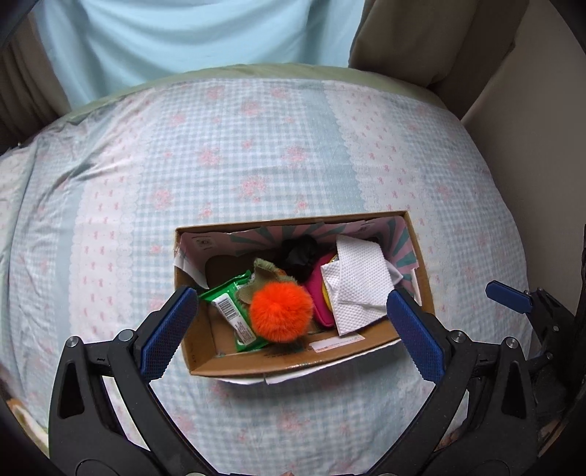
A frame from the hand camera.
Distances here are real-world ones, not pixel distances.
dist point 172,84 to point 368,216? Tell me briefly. roughly 57.8 cm
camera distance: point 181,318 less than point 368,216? yes
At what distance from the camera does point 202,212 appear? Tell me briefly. Around 35.0 cm.
